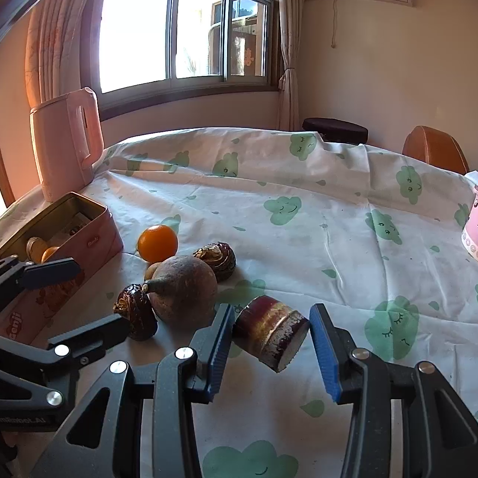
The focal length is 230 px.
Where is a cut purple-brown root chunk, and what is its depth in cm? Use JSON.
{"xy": [271, 335], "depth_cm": 10.0}
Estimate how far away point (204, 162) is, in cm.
34.4
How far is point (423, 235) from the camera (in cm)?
24.3
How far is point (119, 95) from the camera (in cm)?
82.1
